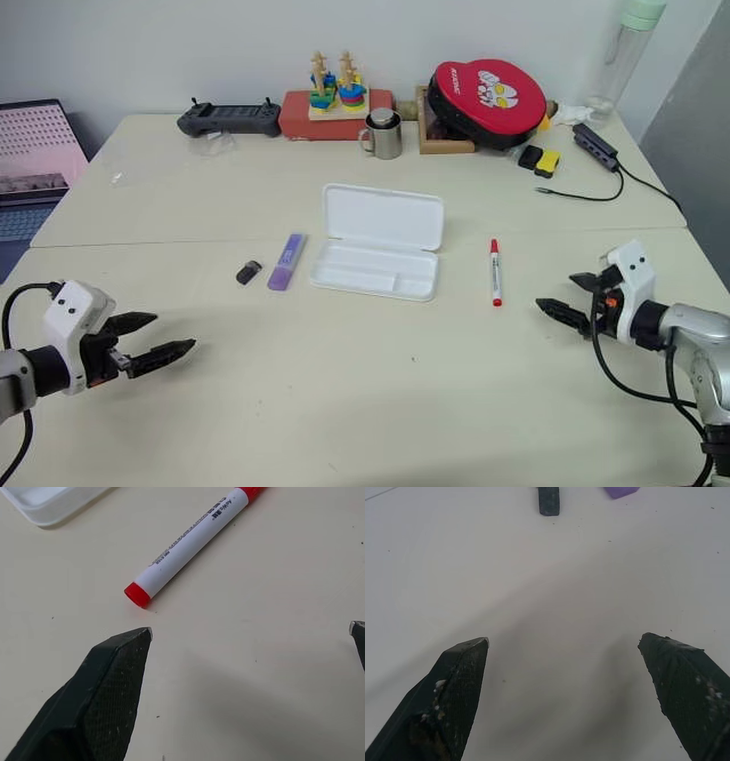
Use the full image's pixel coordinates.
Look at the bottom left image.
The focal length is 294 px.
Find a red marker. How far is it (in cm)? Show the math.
Position in the image: (199, 533)
Opposite edges: (193, 525), (209, 541)
Span in pixels = sqrt((209 - 193)^2 + (541 - 525)^2) = 23 px
Physical span ≈ 1.4 cm
Distance from the camera = focal length * physical span / span in pixels = 294 * 1.4 / 23 = 17.9 cm
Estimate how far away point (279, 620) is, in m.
0.150
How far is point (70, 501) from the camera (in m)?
0.203
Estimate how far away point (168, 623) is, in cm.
15.9
